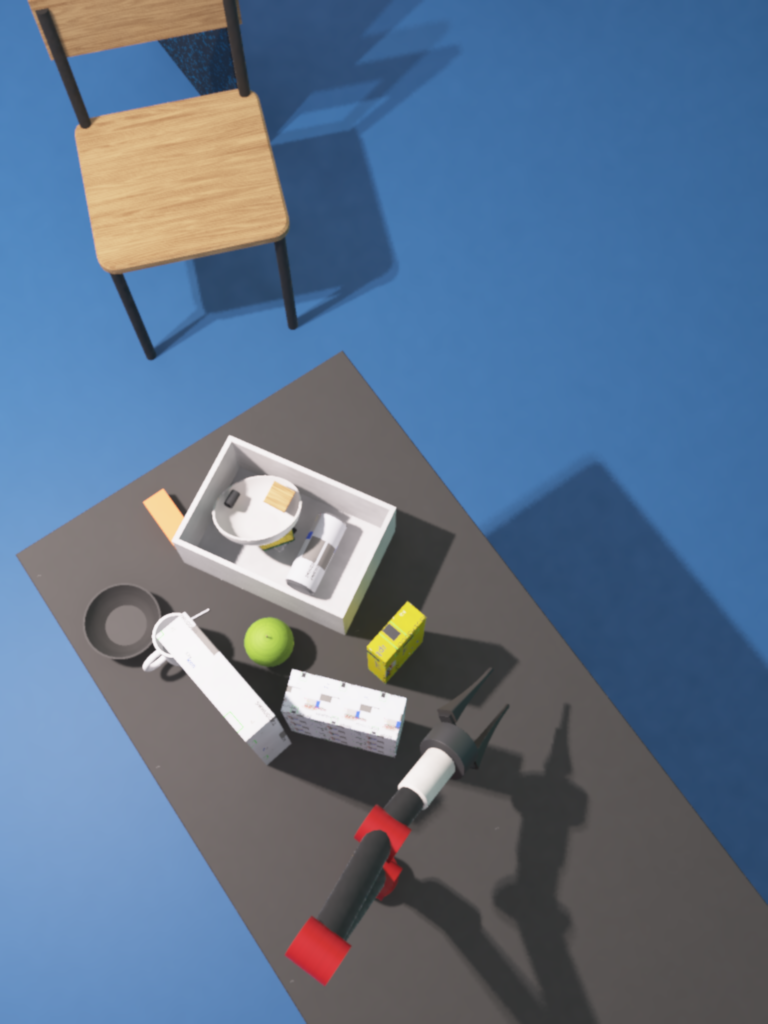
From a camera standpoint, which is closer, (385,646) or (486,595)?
(385,646)

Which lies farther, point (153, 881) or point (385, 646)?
point (153, 881)

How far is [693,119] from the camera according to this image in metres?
3.182

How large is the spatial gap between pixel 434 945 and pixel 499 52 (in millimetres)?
2547

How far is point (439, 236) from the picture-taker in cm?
305.6

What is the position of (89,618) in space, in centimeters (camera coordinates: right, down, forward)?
(-48.2, 17.4, 183.0)

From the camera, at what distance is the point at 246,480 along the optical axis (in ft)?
6.137

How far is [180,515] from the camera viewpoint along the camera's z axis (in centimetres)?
188.7

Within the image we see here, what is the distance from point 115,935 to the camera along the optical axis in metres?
2.474

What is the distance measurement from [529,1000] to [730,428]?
5.480 ft

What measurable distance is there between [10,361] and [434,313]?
1.122m

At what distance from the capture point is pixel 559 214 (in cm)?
307.9

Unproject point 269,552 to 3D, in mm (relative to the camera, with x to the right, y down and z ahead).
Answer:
(-194, 68, 1892)

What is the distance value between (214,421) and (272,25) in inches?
50.01

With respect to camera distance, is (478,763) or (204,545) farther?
(204,545)

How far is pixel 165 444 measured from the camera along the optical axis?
2.855 metres

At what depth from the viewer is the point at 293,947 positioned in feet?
4.232
